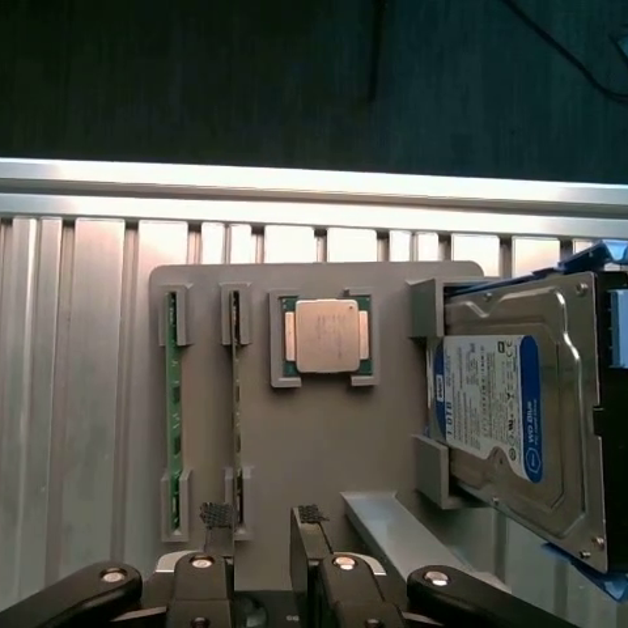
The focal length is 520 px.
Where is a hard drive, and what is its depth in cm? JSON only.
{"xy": [546, 424], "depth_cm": 19.5}
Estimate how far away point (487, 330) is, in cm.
23.8
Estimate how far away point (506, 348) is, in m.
0.222
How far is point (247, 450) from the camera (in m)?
0.313
